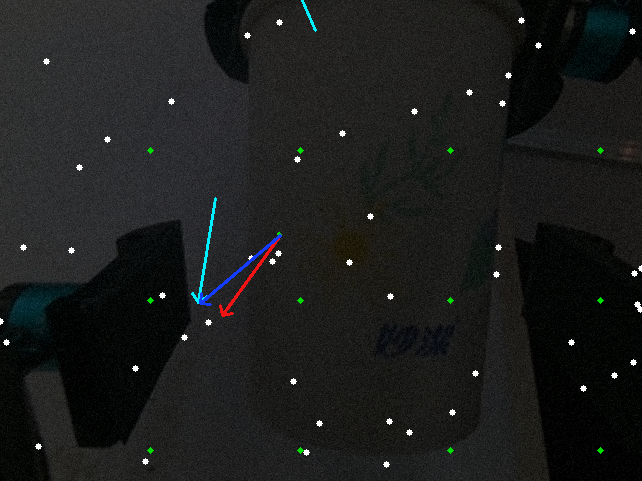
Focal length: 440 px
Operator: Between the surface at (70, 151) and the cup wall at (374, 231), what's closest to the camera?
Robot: The cup wall at (374, 231).
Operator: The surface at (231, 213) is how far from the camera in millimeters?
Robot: 248 millimetres.
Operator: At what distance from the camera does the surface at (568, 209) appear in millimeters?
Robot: 975 millimetres.
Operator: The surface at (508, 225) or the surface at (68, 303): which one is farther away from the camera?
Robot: The surface at (508, 225).
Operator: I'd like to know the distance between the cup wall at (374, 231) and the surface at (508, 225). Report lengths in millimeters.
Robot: 189 millimetres.
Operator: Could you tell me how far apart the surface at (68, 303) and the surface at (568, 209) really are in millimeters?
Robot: 1088 millimetres.
